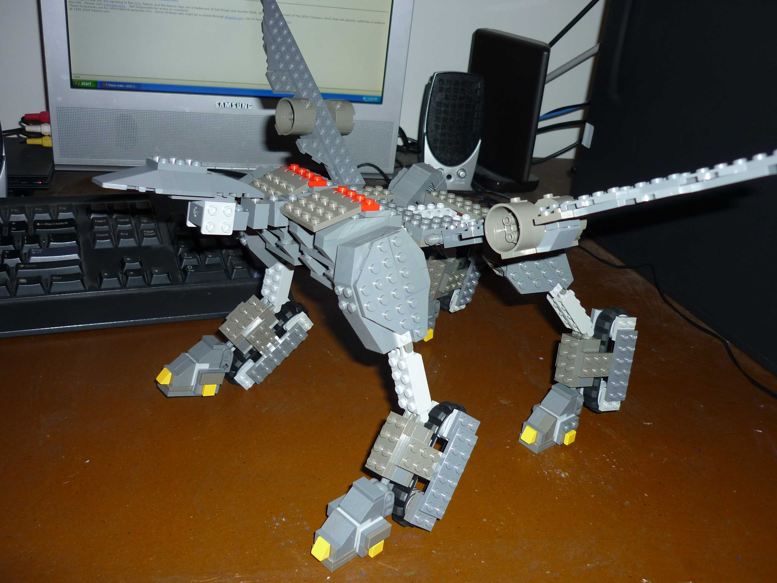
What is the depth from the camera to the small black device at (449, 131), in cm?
101.7
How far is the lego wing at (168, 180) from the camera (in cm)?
34.0
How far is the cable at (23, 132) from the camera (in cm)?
92.0
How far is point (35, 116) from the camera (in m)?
0.899
